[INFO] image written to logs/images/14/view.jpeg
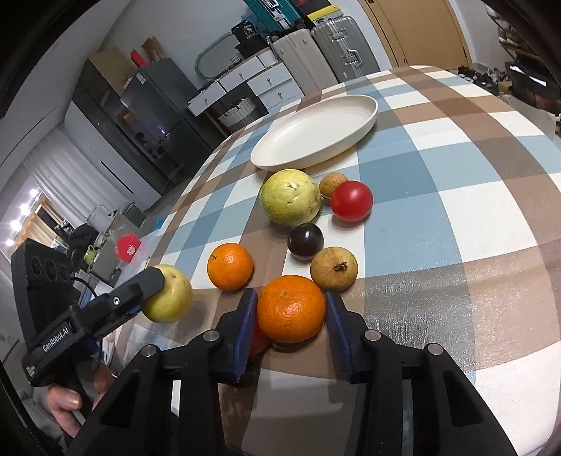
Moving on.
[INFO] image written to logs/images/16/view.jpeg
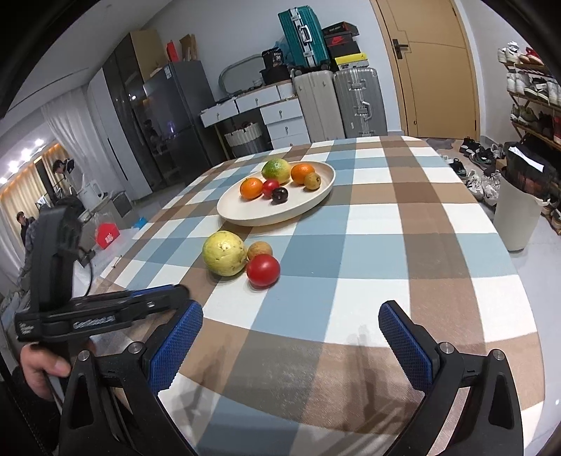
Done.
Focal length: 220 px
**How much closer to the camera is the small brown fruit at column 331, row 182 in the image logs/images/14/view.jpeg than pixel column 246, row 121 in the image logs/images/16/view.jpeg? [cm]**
199

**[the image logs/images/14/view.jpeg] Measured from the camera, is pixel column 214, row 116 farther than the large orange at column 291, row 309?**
yes

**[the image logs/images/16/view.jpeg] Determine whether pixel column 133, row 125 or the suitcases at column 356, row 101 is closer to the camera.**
suitcases at column 356, row 101

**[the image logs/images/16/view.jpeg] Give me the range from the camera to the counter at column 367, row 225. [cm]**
25

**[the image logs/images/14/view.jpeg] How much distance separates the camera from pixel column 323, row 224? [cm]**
19

